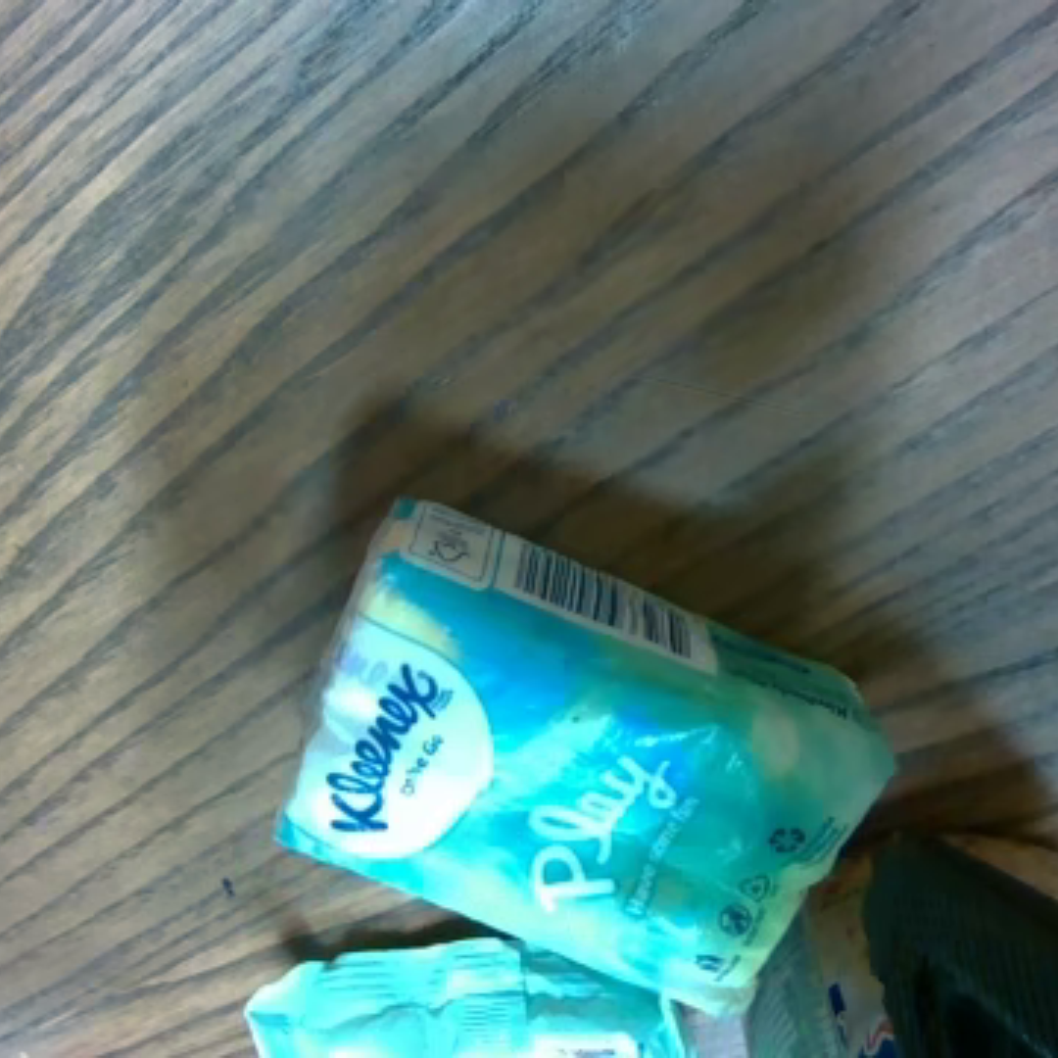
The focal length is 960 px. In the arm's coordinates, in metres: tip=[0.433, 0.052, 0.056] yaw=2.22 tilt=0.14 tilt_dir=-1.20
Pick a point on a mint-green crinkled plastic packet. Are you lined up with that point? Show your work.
Mint-green crinkled plastic packet: at (589, 768)
Spot straight below the gripper: (444, 716)
Gap right in the image ≈ 0.018 m
Gap up in the image ≈ -0.004 m
Image right, in the arm's axes = (cos(yaw), sin(yaw)) = (cos(2.22), sin(2.22)) = (-0.605, 0.797)
Image up, in the arm's axes = (-sin(yaw), cos(yaw)) = (-0.797, -0.605)
Move = gap right * image right + gap up * image up = 0.018 * (-0.605, 0.797) + (-0.004) * (-0.797, -0.605) = (-0.008, 0.017) m
New position = tip + move = (0.433, 0.052) + (-0.008, 0.017) = (0.425, 0.069) m
Distance to move = sqrt((-0.008)^2 + 0.017^2) = 0.019 m
Lined up (within 0.02 m)? 0.019 < 0.02, so yes
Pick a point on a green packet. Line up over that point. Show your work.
Green packet: at (486, 997)
Spot straight below the gripper: (444, 716)
Gap right in the image ≈ 0.005 m
Gap up in the image ≈ -0.086 m
Image right, in the arm's axes = (cos(yaw), sin(yaw)) = (cos(2.22), sin(2.22)) = (-0.605, 0.797)
Image up, in the arm's axes = (-sin(yaw), cos(yaw)) = (-0.797, -0.605)
Move = gap right * image right + gap up * image up = 0.005 * (-0.605, 0.797) + (-0.086) * (-0.797, -0.605) = (0.066, 0.056) m
New position = tip + move = (0.433, 0.052) + (0.066, 0.056) = (0.499, 0.108) m
Distance to move = sqrt(0.066^2 + 0.056^2) = 0.087 m
Already lined up (within 0.02 m)? 0.087 >= 0.02, so no
